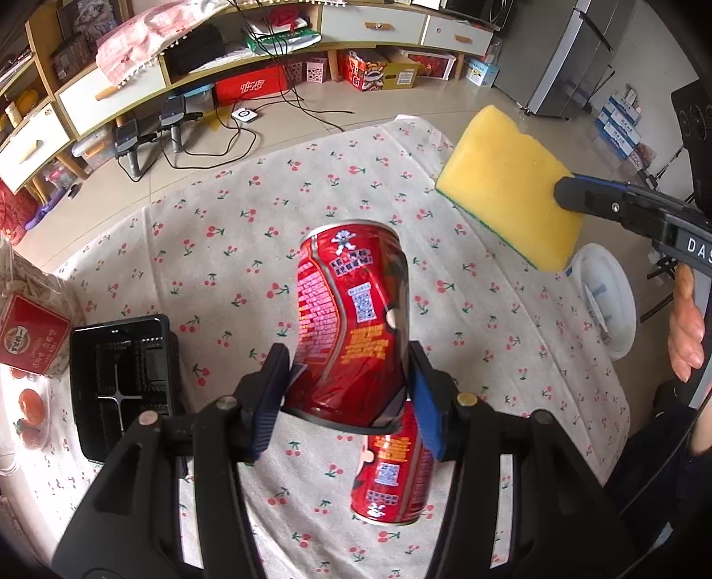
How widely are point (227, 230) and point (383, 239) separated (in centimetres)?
17.7

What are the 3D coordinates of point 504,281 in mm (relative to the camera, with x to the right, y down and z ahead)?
(158, 1, 239)

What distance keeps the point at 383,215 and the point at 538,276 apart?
18.8cm

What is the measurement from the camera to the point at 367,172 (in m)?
0.28

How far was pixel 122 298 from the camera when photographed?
0.624 ft

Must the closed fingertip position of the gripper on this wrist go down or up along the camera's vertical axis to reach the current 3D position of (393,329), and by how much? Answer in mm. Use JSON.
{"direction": "up", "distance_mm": 18}

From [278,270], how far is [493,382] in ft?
0.68

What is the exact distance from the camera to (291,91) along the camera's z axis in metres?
0.88

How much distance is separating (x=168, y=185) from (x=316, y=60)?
2.459 ft

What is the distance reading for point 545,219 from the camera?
0.366 feet

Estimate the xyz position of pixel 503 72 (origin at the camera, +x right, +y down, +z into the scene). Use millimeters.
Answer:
(932, -1216, 1051)

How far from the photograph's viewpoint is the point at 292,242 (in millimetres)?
233

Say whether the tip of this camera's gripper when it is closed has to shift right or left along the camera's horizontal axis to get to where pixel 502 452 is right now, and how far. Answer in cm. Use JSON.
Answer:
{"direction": "right", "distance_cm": 4.6}

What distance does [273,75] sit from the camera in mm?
800

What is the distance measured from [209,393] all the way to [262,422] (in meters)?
0.13

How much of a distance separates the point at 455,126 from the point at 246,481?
1163 mm

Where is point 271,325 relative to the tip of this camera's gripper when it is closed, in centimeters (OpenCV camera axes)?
(-5.6, 0.0, 7.3)

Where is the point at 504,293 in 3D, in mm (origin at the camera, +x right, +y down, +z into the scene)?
(155, 13, 234)

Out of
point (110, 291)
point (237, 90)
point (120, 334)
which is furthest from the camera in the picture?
point (237, 90)

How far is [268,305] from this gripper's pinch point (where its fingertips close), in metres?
0.10

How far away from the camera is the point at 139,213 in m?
0.23

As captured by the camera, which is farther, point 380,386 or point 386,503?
point 386,503

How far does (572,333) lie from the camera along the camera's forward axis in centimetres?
22.6

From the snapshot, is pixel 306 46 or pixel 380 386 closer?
pixel 380 386

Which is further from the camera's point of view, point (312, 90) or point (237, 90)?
point (312, 90)

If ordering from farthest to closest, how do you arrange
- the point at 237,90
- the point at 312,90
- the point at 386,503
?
the point at 312,90
the point at 237,90
the point at 386,503

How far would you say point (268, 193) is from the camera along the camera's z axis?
0.825 ft
